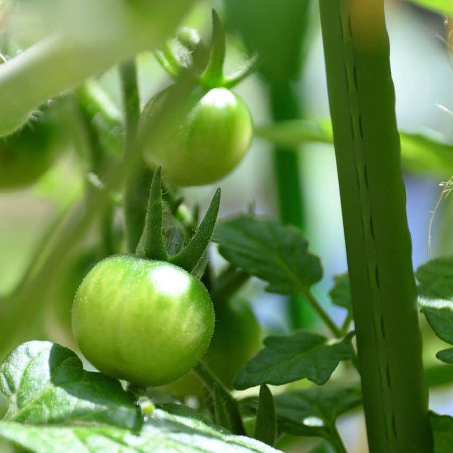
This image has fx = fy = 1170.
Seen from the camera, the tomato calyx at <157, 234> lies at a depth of 22.1 centimetres.
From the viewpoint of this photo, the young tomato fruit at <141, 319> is 21.2 centimetres away.
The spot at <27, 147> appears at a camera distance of 31.3 centimetres.
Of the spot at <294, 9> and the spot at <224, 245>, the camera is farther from the spot at <224, 245>.
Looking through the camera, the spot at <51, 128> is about 32.2 centimetres away.
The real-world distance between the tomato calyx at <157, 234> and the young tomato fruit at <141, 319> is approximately 1.8 centimetres.
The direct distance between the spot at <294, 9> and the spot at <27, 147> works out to 17.7 centimetres.
